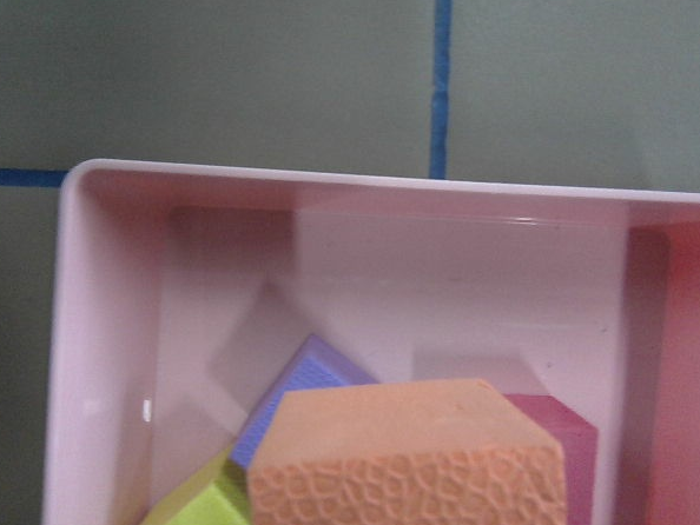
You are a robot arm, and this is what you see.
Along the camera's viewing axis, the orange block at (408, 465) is 127 millimetres out.
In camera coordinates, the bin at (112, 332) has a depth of 260 millimetres.
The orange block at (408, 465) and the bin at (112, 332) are 183 millimetres apart.
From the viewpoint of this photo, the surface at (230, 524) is 267 millimetres away.
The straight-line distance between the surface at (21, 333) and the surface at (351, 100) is 238 millimetres.
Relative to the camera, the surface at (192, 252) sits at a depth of 323 millimetres.
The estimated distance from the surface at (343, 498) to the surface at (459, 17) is 293 millimetres.
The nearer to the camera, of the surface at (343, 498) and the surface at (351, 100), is the surface at (343, 498).
